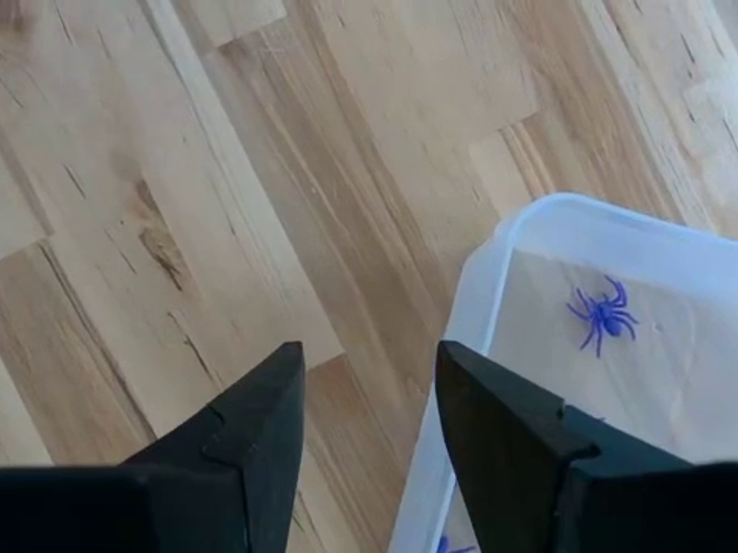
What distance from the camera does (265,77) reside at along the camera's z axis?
0.707 ft

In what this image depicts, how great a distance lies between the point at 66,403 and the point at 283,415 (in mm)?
175

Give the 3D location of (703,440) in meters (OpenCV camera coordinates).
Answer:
(0.151, 0.074, 0.235)

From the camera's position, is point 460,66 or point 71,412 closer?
point 71,412

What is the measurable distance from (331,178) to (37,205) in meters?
0.127

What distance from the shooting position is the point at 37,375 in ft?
0.659

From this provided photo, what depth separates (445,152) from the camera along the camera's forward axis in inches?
8.83

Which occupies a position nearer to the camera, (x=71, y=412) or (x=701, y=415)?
(x=71, y=412)

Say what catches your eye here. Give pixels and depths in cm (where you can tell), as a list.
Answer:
- purple spider (601, 314): 22.8 cm
- clear tray (691, 252)

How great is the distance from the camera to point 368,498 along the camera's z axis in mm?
217

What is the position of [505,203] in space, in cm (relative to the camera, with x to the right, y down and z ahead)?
(6.0, -3.3, 22.7)

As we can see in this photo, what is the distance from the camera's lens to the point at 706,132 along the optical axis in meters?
0.239

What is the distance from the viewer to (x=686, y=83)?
0.782 ft

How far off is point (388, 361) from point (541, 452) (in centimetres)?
15.6

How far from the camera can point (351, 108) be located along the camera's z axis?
0.220 m

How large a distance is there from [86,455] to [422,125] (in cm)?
20.4

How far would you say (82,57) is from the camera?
0.206 metres

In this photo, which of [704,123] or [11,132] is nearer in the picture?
[11,132]
